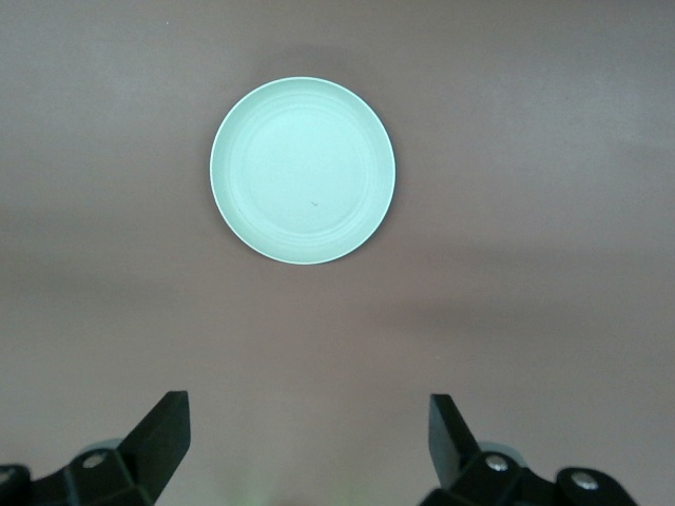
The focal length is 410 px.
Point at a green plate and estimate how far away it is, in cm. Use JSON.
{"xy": [302, 169], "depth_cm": 51.7}
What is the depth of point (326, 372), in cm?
59.2
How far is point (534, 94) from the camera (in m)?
0.51
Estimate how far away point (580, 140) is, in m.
0.52
